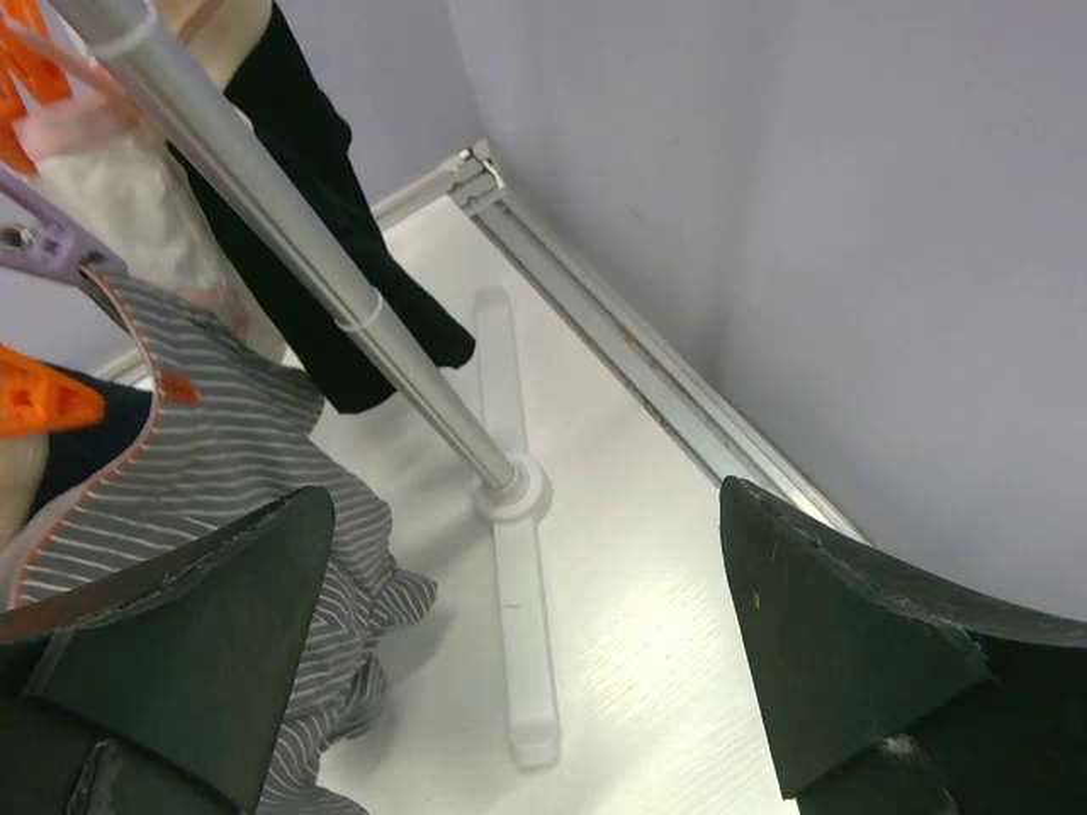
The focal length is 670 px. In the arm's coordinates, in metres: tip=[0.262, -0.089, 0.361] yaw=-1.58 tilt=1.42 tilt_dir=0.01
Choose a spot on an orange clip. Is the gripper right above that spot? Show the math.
Orange clip: at (43, 399)
Spot straight below the gripper: (628, 708)
Error right in the image ≈ -0.150 m
Error up in the image ≈ 0.048 m
Image right, in the arm's axes = (cos(yaw), sin(yaw)) = (cos(-1.58), sin(-1.58)) = (-0.009, -1.000)
Image up, in the arm's axes = (-sin(yaw), cos(yaw)) = (1.000, -0.009)
Move = error right × image right + error up × image up = -0.150 × (-0.009, -1.000) + 0.048 × (1.000, -0.009) = (0.049, 0.150) m
New position = tip + move = (0.262, -0.089) + (0.049, 0.150) = (0.311, 0.061) m
Length of the move = √(0.049² + 0.150²) = 0.158 m
Lined up (within 0.02 m)? 0.158 ≥ 0.02, so no
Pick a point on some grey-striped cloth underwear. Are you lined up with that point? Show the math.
Grey-striped cloth underwear: at (225, 445)
Spot straight below the gripper: (628, 708)
Error right in the image ≈ -0.145 m
Error up in the image ≈ 0.073 m
Image right, in the arm's axes = (cos(yaw), sin(yaw)) = (cos(-1.58), sin(-1.58)) = (-0.009, -1.000)
Image up, in the arm's axes = (-sin(yaw), cos(yaw)) = (1.000, -0.009)
Move = error right × image right + error up × image up = -0.145 × (-0.009, -1.000) + 0.073 × (1.000, -0.009) = (0.074, 0.144) m
New position = tip + move = (0.262, -0.089) + (0.074, 0.144) = (0.336, 0.055) m
Length of the move = √(0.074² + 0.144²) = 0.162 m
Lined up (within 0.02 m)? 0.162 ≥ 0.02, so no
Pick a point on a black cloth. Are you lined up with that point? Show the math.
Black cloth: at (274, 89)
Spot straight below the gripper: (628, 708)
Error right in the image ≈ -0.170 m
Error up in the image ≈ 0.312 m
Image right, in the arm's axes = (cos(yaw), sin(yaw)) = (cos(-1.58), sin(-1.58)) = (-0.009, -1.000)
Image up, in the arm's axes = (-sin(yaw), cos(yaw)) = (1.000, -0.009)
Move = error right × image right + error up × image up = -0.170 × (-0.009, -1.000) + 0.312 × (1.000, -0.009) = (0.314, 0.167) m
New position = tip + move = (0.262, -0.089) + (0.314, 0.167) = (0.576, 0.078) m
Length of the move = √(0.314² + 0.167²) = 0.356 m
Lined up (within 0.02 m)? 0.356 ≥ 0.02, so no
